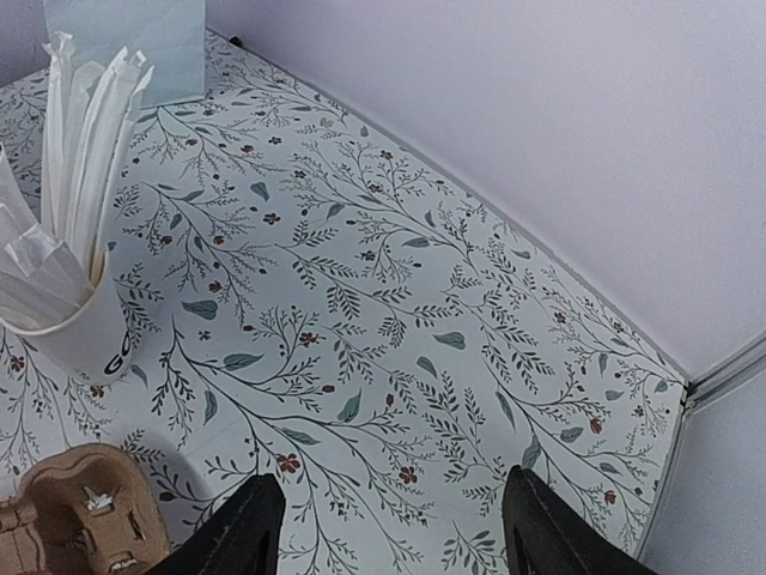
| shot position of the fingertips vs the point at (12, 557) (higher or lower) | Higher |
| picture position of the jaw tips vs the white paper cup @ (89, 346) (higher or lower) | Lower |
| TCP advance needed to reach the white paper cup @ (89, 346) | 4 inches |
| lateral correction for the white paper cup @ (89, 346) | Left |
